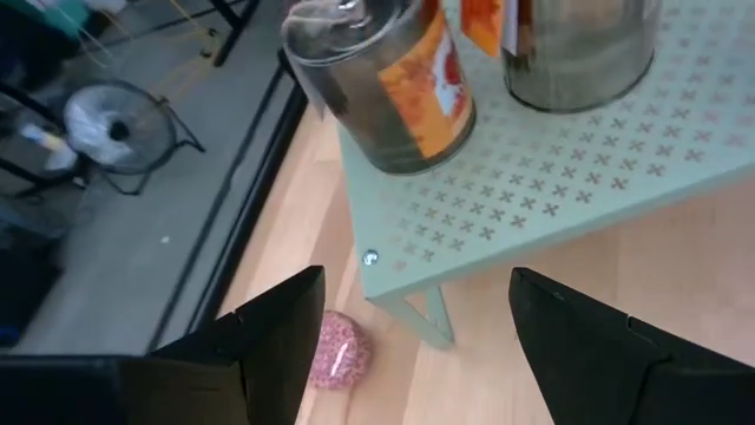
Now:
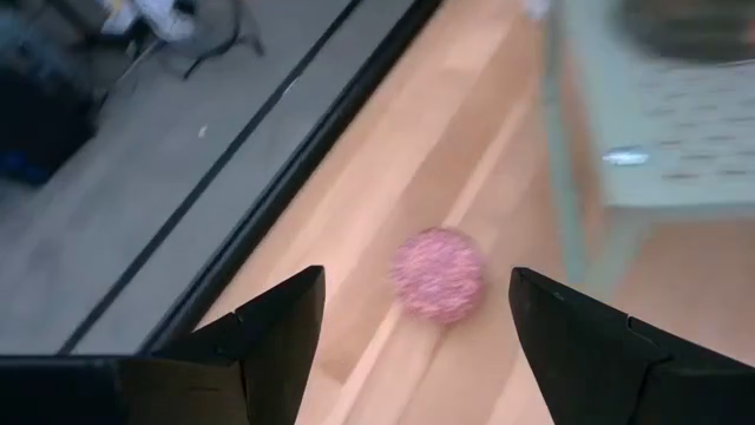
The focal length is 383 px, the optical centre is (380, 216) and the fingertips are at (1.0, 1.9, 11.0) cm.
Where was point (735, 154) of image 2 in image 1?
[430, 241]
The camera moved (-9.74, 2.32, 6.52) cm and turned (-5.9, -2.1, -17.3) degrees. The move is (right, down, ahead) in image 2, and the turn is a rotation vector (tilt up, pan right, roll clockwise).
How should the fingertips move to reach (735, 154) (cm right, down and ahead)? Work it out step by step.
Same point in image 1: (430, 241)
Lens distortion: small
Corrected for the turn = (430, 241) rotated by (5.9, 2.1, 17.3) degrees = (440, 218)
Shift in x = 440 - 735 = -295 px
Pixels from centre = 440 - 380 = 60 px
Depth = (focal length * move right - pixels from centre * move ahead) / shift = (383 * (-9.74) - 60 * 6.52) / (-295) = (-3730.42 - 391.2) / (-295) = -4121.62 / (-295) = 14.0 cm
Right of the camera = (x - centre x) * depth / focal length = (735 - 380) * 14.0 / 383 = 13.0 cm
Down from the camera = (y - centre y) * depth / focal length = (154 - 216) * 14.0 / 383 = -2.3 cm
From the fingertips = (right, down, depth) - fingertips = (13.0, -2.3, 14.0) - (1.0, 1.9, 11.0) = (12.0, -4.2, 3.0) cm
Between the fingers? no
